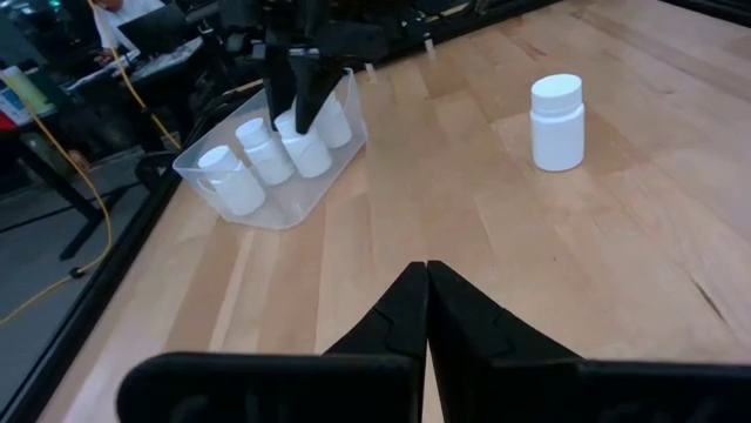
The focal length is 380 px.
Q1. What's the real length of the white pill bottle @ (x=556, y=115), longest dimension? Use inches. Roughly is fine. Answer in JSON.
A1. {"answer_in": 3}

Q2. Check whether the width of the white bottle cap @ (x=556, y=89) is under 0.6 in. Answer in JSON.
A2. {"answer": false}

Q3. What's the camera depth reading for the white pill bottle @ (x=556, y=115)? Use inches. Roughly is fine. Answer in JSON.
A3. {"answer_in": 11}

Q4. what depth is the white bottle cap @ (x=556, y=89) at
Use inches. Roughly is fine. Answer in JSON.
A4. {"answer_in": 11}

